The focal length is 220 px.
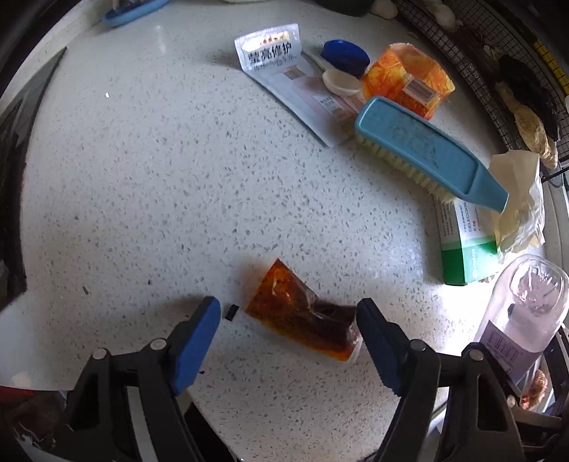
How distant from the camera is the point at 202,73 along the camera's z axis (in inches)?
5.65

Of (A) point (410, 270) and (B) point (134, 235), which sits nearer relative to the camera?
(B) point (134, 235)

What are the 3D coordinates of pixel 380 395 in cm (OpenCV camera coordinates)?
(7.1, 12.1, 12.1)

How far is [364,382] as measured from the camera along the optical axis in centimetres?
12.1

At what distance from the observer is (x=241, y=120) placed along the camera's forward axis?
0.458ft

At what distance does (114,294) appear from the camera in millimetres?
110

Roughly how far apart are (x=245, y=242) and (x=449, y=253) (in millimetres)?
148

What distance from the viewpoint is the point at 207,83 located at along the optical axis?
0.142 metres

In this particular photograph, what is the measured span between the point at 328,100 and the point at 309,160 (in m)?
0.059

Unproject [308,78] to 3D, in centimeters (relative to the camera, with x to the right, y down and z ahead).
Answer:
(2.0, -12.6, 15.2)

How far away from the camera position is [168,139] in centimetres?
13.1

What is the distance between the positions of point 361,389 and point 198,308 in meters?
0.122

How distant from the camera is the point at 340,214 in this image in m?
0.138

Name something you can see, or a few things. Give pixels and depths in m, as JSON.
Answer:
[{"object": "silver sachet", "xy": [280, 68], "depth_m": 0.151}, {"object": "blue scrubbing brush", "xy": [421, 148], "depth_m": 0.115}, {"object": "orange-brown sauce packet", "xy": [301, 314], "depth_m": 0.112}, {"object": "blue cap", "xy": [345, 57], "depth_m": 0.145}, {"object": "green-and-white box", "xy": [465, 246], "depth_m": 0.122}, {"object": "speckled counter", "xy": [138, 195], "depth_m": 0.122}]

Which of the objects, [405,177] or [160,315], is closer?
[160,315]

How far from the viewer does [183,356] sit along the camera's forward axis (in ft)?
0.219

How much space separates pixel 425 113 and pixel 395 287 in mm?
130
